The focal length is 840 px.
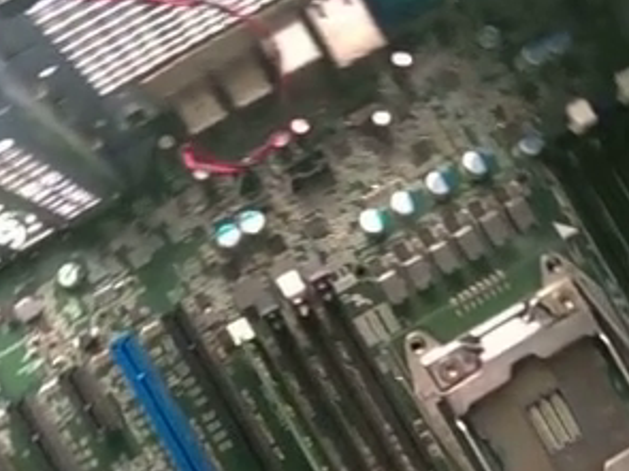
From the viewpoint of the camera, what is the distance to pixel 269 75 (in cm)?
29.3

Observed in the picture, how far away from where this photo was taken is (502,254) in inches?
11.68

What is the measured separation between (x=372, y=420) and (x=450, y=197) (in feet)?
0.275

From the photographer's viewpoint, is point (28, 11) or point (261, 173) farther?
point (261, 173)

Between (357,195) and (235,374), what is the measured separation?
0.076 metres

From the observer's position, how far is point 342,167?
303 millimetres

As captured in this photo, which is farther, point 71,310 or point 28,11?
point 71,310

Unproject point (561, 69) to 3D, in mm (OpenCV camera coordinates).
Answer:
(89, -59, 306)

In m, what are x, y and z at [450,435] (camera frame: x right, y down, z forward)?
(0.048, 0.070, 0.286)

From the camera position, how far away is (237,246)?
299mm

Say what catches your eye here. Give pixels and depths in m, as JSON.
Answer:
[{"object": "socket", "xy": [549, 423], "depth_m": 0.287}]

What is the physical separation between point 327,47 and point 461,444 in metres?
0.141

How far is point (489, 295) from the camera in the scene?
11.59 inches

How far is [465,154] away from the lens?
0.966ft

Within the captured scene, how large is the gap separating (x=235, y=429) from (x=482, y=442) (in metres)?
0.086

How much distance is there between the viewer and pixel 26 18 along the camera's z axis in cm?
20.7

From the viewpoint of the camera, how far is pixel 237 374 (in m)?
0.293
